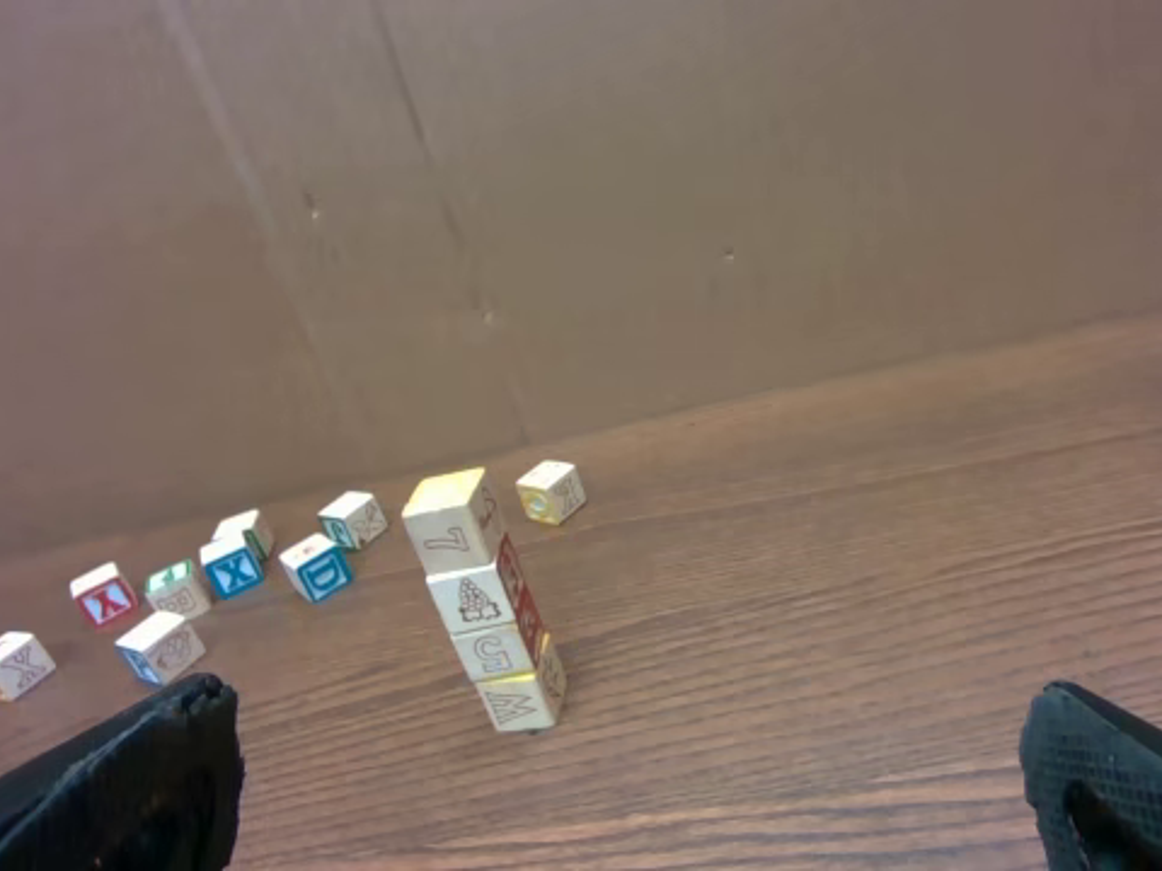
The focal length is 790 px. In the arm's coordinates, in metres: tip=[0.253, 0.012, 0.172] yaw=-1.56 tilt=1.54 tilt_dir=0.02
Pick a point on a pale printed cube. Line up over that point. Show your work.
Pale printed cube: at (524, 698)
Spot straight below the gripper: below the picture
Gap right in the picture ≈ -0.103 m
Gap up in the picture ≈ 0.190 m
Picture right, in the arm's axes = (cos(yaw), sin(yaw)) = (cos(-1.56), sin(-1.56)) = (0.011, -1.000)
Picture up, in the arm's axes = (-sin(yaw), cos(yaw)) = (1.000, 0.011)
Move = gap right · picture right + gap up · picture up = -0.103 · (0.011, -1.000) + 0.190 · (1.000, 0.011) = (0.189, 0.105) m
Goal = tip + move = (0.253, 0.012) + (0.189, 0.105) = (0.442, 0.117) m
Length of the move = √(0.189² + 0.105²) = 0.216 m
Lined up before the move (within 0.02 m)? 0.216 ≥ 0.02, so no
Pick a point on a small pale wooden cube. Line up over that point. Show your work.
Small pale wooden cube: at (550, 492)
Spot straight below the gripper: below the picture
Gap right in the picture ≈ -0.113 m
Gap up in the picture ≈ 0.369 m
Picture right, in the arm's axes = (cos(yaw), sin(yaw)) = (cos(-1.56), sin(-1.56)) = (0.011, -1.000)
Picture up, in the arm's axes = (-sin(yaw), cos(yaw)) = (1.000, 0.011)
Move = gap right · picture right + gap up · picture up = -0.113 · (0.011, -1.000) + 0.369 · (1.000, 0.011) = (0.368, 0.117) m
Goal = tip + move = (0.253, 0.012) + (0.368, 0.117) = (0.621, 0.129) m
Length of the move = √(0.368² + 0.117²) = 0.386 m
Lined up before the move (within 0.02 m)? 0.386 ≥ 0.02, so no
